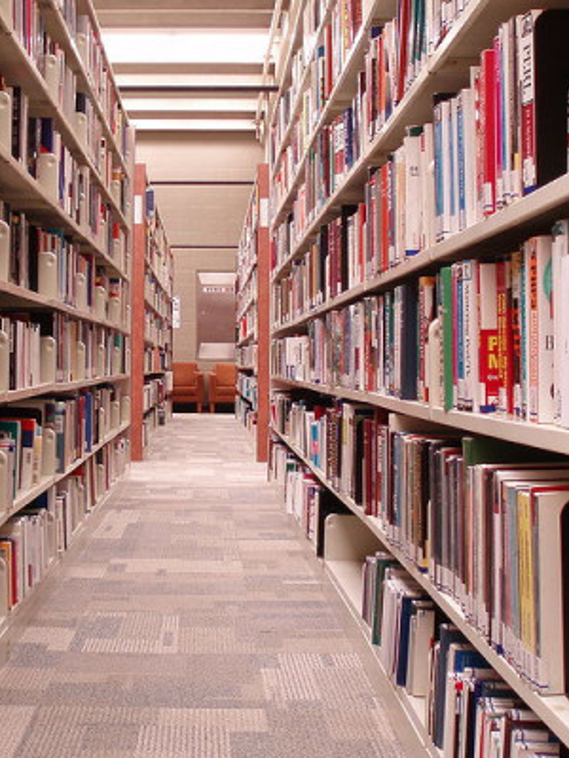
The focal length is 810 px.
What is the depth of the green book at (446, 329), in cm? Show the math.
Endpoints: (446, 267), (446, 409)
Physical size: about 27.1 cm
Size in the image = 409 - 267 = 142 px
Distance = focal length * physical size / size in the image = 810 * 27.1 / 142 = 154.6 cm
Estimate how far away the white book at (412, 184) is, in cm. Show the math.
Endpoints: (412, 129), (412, 255)
Physical size: about 29.3 cm
Size in the image = 255 - 129 = 126 px
Distance = focal length * physical size / size in the image = 810 * 29.3 / 126 = 188.4 cm
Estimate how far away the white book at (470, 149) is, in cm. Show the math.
Endpoints: (470, 86), (473, 224)
Physical size: about 24.9 cm
Size in the image = sqrt((473 - 470)^2 + (224 - 86)^2) = 138 px
Distance = focal length * physical size / size in the image = 810 * 24.9 / 138 = 146.2 cm
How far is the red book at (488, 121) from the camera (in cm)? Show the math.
Endpoints: (487, 49), (487, 214)
Physical size: about 27.4 cm
Size in the image = 214 - 49 = 165 px
Distance = focal length * physical size / size in the image = 810 * 27.4 / 165 = 134.5 cm
